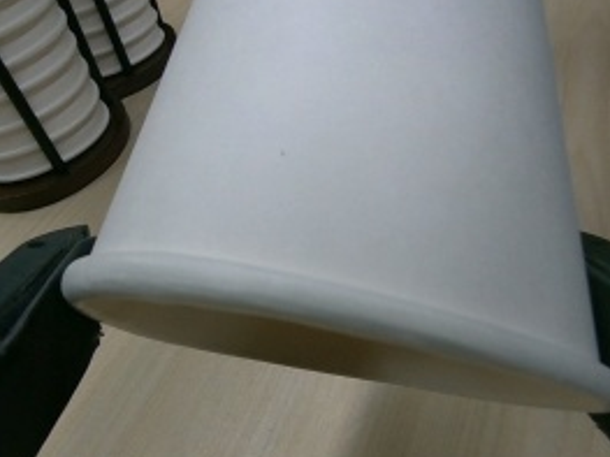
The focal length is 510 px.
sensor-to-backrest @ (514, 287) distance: not in view
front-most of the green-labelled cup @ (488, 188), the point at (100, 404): not in this picture
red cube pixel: not in frame
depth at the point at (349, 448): 0.166 meters
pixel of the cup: (356, 142)
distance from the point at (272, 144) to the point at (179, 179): 0.012 meters
